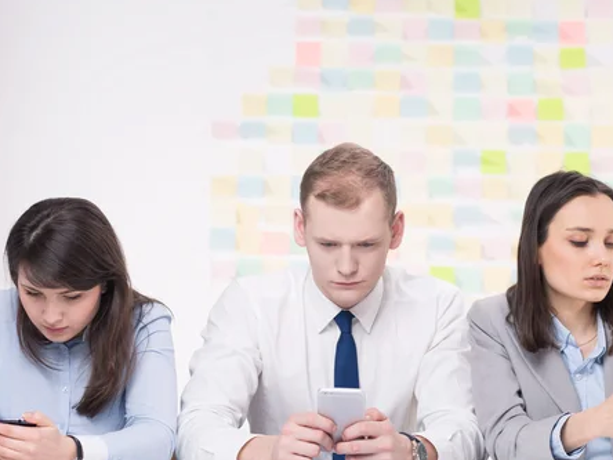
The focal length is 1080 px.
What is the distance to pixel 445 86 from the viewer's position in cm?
410

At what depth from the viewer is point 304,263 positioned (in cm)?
403

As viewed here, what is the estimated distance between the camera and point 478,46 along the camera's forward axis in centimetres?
411

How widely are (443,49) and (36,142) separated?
1.59 m

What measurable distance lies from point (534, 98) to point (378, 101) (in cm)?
59

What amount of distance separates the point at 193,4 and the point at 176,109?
409 millimetres

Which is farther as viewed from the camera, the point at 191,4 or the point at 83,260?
the point at 191,4

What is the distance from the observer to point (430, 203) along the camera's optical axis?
4051 mm

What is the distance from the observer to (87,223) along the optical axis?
254cm

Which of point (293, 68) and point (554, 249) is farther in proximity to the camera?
point (293, 68)

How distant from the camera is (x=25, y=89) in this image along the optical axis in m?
4.08

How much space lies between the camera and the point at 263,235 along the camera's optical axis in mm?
4029

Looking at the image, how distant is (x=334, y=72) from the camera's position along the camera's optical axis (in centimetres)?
410

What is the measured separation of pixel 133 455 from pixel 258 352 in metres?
0.51

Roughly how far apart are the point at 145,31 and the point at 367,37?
85cm

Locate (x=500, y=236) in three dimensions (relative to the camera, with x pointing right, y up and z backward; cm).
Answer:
(73, -3, -405)

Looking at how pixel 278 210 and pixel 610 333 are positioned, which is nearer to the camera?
pixel 610 333

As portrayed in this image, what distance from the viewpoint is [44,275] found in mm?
2424

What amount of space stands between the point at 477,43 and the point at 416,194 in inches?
24.7

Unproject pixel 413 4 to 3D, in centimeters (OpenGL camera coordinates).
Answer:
(41, 87, -413)

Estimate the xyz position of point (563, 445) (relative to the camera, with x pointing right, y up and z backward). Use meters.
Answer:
(0.56, -0.47, -2.33)
